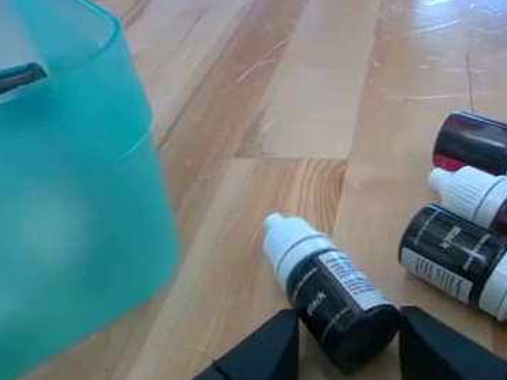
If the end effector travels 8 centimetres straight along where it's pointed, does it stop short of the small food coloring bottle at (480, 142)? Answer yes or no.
no
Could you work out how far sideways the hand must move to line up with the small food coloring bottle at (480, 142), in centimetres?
It's 4.0 centimetres to the right.
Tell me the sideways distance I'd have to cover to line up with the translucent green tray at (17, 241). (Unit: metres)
About 0.073 metres to the left, I think.
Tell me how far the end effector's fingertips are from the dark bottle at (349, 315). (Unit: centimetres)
It measures 1.5 centimetres.
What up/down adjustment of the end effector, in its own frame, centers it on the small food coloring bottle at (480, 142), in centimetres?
You'd move 4.0 centimetres up.
